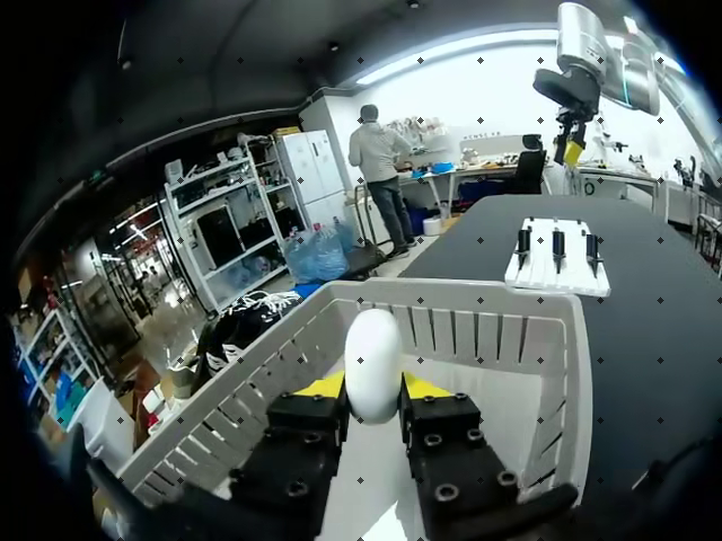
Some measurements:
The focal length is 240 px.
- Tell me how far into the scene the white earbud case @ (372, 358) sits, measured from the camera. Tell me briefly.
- 0.09 metres or so.
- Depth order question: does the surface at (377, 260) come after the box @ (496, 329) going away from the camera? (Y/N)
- Y
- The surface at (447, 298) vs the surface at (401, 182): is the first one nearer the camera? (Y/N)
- Y
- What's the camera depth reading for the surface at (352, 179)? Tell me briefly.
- The camera is 3.51 metres from the surface at (352, 179).
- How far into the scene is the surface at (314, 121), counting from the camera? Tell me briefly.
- About 3.29 metres.
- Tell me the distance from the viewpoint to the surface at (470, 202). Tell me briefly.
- 2.67 metres, roughly.
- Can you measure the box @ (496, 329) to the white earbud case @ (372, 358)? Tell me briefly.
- Around 0.13 metres, point to point.
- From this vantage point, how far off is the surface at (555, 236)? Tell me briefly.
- 0.29 metres or so.
